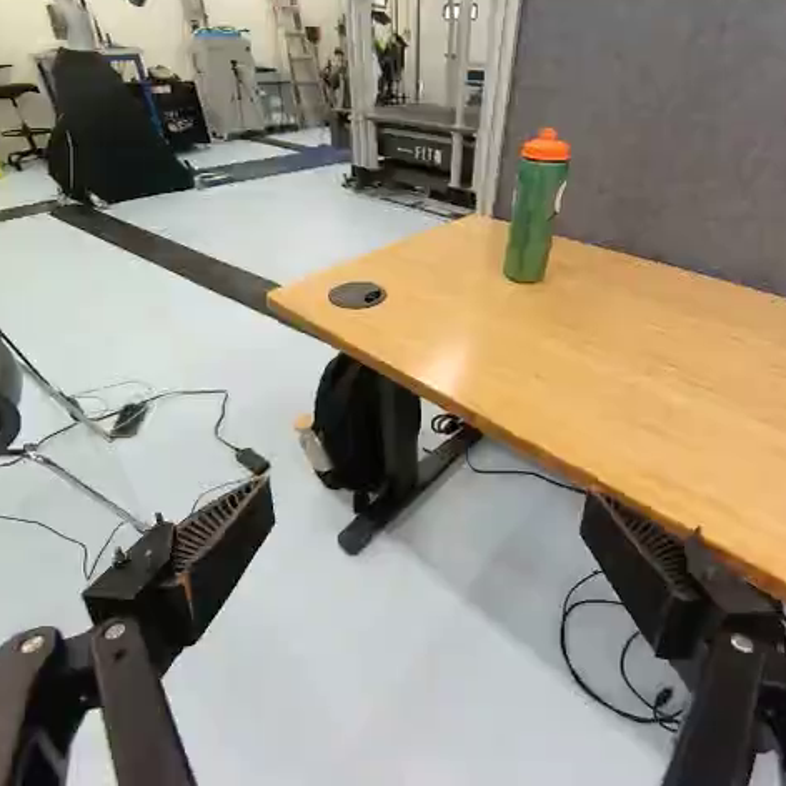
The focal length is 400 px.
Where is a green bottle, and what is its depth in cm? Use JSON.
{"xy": [547, 154], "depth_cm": 56.6}
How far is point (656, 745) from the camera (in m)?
0.753
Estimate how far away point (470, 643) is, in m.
0.889
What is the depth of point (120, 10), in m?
3.866
